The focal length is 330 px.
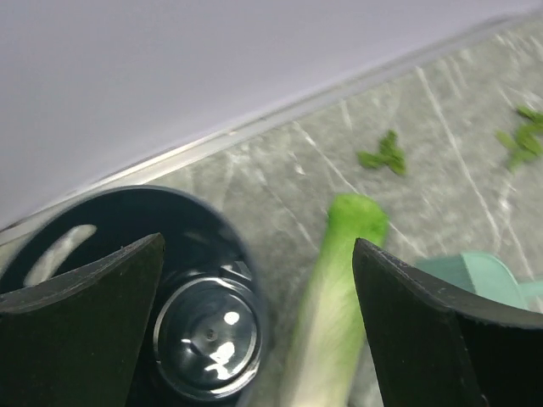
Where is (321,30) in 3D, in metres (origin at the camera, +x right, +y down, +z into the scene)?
(0.072, -0.249, 0.470)

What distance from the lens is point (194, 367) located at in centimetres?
40.7

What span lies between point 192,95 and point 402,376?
18.18 inches

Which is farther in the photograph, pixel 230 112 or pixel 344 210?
pixel 230 112

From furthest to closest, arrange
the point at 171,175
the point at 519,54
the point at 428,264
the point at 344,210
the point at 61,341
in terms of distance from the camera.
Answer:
1. the point at 519,54
2. the point at 171,175
3. the point at 428,264
4. the point at 344,210
5. the point at 61,341

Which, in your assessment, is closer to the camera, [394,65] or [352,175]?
[352,175]

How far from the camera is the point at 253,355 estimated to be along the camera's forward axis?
40.4cm

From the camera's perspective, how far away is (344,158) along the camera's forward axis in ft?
1.693

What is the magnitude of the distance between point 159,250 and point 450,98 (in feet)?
1.842

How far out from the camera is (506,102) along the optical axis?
1.740ft

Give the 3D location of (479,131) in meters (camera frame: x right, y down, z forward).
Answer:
(0.327, -0.117, 0.514)

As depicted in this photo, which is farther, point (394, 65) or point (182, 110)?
point (394, 65)

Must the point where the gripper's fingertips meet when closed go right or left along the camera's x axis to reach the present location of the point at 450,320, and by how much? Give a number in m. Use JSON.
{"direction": "right", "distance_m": 0.043}

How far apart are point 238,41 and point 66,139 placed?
0.270 metres

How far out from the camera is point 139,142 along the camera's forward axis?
51.4cm

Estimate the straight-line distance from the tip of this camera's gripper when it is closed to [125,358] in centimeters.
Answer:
6.7

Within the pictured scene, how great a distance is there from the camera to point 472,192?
1.560 ft

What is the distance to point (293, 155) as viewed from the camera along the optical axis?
0.526 metres

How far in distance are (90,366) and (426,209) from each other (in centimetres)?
47.0

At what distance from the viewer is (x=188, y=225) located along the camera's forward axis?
0.290 m

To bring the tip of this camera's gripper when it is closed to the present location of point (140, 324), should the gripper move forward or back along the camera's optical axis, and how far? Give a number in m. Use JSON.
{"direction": "back", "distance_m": 0.024}

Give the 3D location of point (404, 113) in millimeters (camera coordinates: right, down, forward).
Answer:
(219, -151, 539)

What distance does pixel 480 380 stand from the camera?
6.0cm

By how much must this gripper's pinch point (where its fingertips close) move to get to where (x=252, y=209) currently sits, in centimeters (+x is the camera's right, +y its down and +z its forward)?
(-2.1, -1.3, 34.6)

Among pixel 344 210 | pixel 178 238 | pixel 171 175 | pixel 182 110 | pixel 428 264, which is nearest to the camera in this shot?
pixel 178 238

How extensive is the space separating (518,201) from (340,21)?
1.177ft

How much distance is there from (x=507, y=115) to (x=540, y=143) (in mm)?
64
